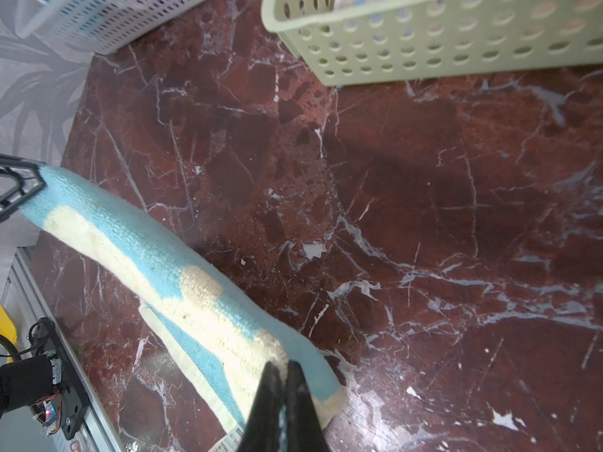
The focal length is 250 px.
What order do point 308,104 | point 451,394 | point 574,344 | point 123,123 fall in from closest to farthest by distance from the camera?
point 574,344, point 451,394, point 308,104, point 123,123

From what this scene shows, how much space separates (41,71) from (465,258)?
731 mm

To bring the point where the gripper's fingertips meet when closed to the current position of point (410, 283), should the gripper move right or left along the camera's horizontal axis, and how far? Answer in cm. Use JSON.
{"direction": "right", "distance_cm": 8.8}

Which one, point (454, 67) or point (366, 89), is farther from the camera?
point (366, 89)

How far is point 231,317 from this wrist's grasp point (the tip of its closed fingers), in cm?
2.9

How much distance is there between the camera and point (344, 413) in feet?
0.668

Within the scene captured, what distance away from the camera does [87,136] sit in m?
0.424

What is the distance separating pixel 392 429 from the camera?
19.0 centimetres

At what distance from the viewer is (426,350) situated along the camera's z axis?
186 millimetres

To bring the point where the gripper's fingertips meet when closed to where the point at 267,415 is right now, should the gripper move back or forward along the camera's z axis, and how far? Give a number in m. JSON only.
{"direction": "back", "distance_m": 0.026}

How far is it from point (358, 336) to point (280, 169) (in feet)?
0.508

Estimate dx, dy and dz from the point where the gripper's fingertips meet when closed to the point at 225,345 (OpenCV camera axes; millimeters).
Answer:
(-24, -1, 17)

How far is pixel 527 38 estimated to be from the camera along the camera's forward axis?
15.1 centimetres

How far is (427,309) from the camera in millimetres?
188

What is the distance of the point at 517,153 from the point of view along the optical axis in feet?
0.580

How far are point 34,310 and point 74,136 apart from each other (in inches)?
12.90

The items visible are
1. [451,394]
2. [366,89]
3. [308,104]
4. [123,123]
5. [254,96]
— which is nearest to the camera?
[451,394]

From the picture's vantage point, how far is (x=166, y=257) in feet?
0.438

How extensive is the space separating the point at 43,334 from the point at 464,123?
2.157ft

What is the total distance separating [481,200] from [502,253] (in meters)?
0.034

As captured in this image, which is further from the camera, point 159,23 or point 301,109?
point 159,23

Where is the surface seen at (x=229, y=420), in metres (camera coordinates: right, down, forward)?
(-0.066, 0.167, 0.227)

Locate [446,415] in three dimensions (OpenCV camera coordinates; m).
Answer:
(0.095, 0.118, 0.178)

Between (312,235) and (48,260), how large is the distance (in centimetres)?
54.6

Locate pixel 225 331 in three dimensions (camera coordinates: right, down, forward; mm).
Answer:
(-34, 43, 109)

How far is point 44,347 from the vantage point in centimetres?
40.3

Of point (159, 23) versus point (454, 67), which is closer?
point (454, 67)
